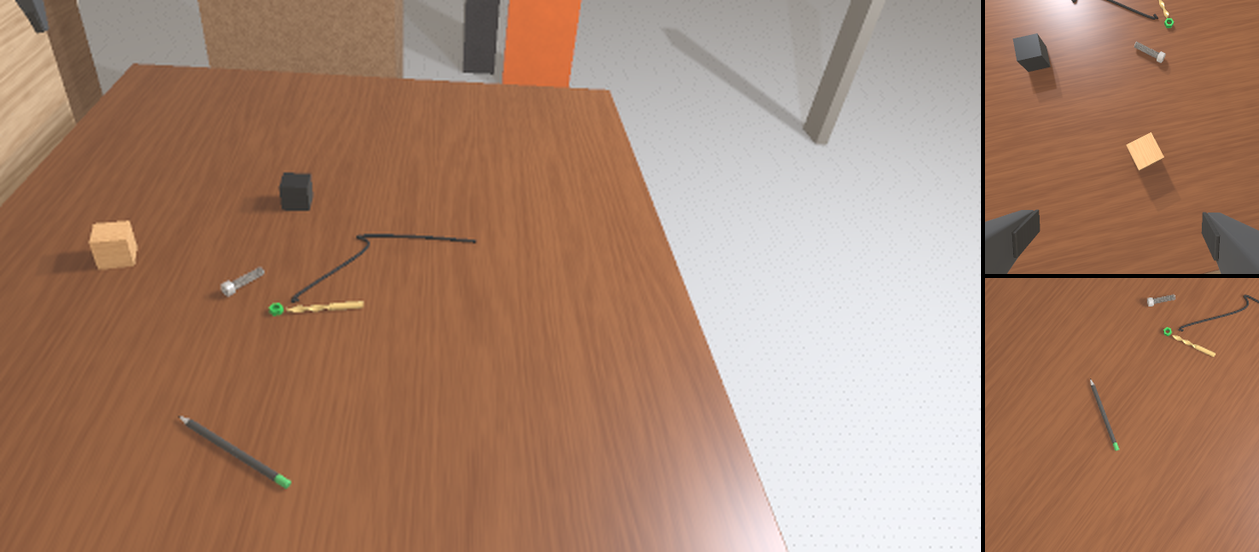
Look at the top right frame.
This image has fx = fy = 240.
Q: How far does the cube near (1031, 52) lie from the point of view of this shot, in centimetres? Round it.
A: 35
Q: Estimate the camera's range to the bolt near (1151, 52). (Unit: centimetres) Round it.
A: 37
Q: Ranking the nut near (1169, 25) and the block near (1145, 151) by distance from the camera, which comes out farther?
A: nut
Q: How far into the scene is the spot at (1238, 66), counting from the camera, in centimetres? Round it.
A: 36
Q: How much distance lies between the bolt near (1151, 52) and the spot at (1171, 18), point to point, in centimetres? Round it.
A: 7
